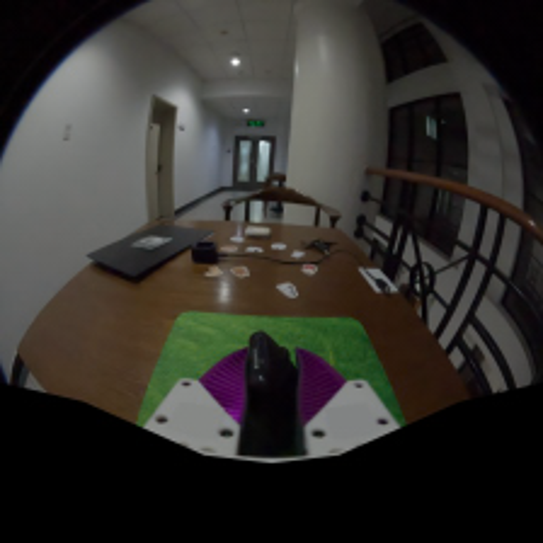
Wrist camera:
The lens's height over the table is 18.9 centimetres.
